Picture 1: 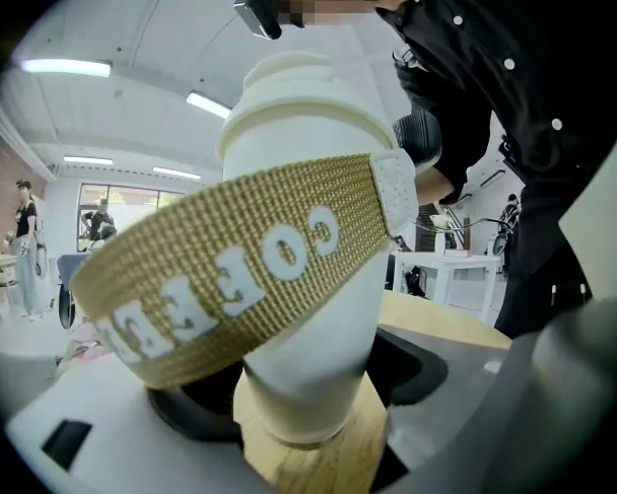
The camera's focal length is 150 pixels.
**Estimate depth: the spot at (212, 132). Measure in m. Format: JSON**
{"answer_m": 2.23}

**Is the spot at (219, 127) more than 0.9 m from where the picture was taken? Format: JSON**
{"answer": true}

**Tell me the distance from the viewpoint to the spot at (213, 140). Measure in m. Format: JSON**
{"answer_m": 2.47}

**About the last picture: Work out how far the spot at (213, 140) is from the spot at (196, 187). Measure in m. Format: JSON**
{"answer_m": 2.83}

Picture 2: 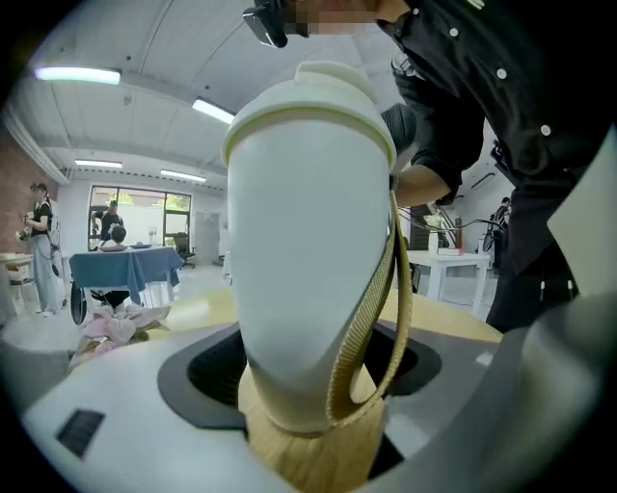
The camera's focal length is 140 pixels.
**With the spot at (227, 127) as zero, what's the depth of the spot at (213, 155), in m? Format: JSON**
{"answer_m": 0.80}

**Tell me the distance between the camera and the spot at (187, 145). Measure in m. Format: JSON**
{"answer_m": 2.22}

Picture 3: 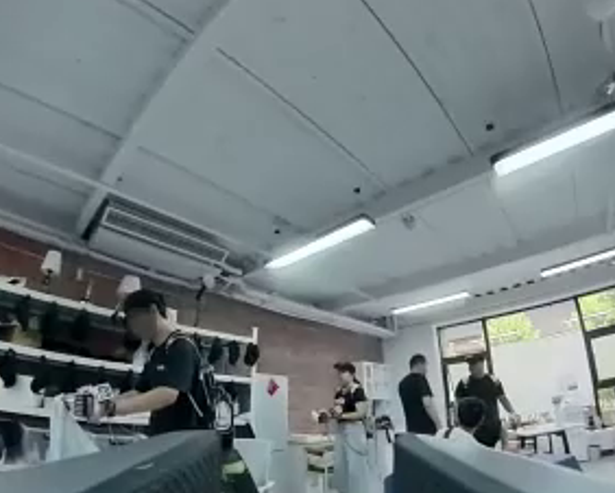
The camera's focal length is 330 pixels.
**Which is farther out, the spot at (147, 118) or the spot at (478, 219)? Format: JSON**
{"answer": "spot at (478, 219)"}

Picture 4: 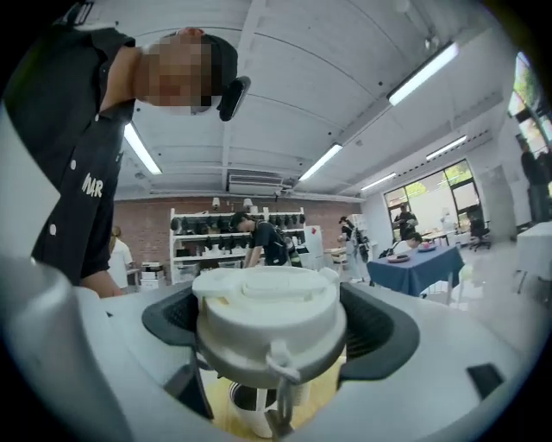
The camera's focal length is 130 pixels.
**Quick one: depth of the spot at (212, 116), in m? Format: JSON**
{"answer_m": 1.52}

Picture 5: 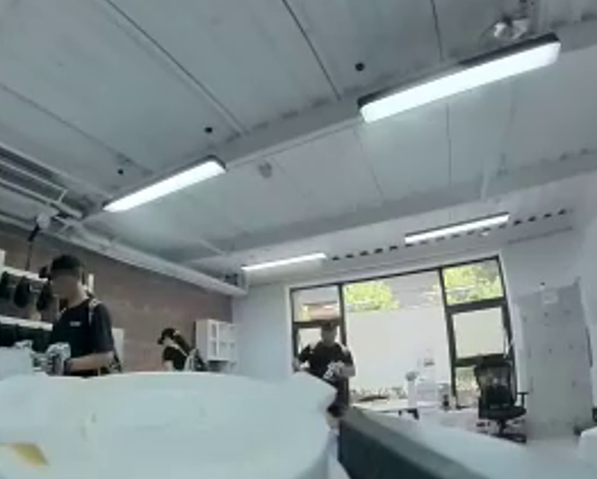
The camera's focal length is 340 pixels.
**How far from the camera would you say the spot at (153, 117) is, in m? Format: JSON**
{"answer_m": 2.39}

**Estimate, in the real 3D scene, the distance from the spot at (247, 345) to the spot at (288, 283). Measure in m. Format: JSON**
{"answer_m": 1.32}

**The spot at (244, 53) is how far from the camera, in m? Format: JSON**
{"answer_m": 2.01}

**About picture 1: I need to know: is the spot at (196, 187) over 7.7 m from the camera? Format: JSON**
{"answer": false}

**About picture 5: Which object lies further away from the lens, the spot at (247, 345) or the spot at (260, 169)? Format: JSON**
{"answer": "spot at (247, 345)"}

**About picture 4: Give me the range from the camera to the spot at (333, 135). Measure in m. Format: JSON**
{"answer_m": 2.11}

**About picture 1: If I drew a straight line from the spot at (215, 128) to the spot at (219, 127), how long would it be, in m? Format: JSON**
{"answer_m": 0.11}

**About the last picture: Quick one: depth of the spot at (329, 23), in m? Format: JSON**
{"answer_m": 1.90}

